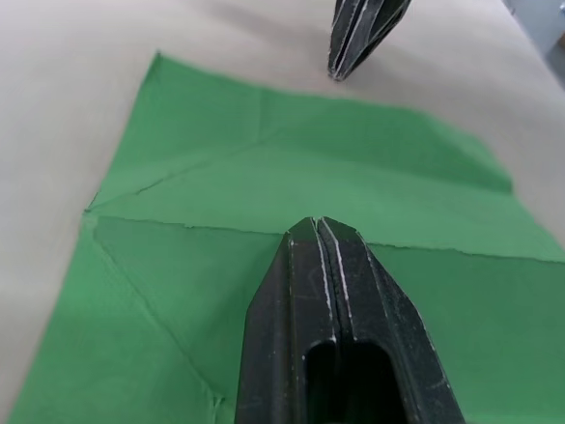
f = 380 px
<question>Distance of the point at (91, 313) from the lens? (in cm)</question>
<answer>8.4 cm</answer>
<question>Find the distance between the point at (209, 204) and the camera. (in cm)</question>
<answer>10.2 cm</answer>
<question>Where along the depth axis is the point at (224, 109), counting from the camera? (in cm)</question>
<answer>13.0 cm</answer>
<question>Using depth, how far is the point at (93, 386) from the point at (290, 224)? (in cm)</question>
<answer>5.7 cm</answer>
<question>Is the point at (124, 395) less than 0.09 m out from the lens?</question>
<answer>yes</answer>
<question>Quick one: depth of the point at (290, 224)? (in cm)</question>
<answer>10.1 cm</answer>
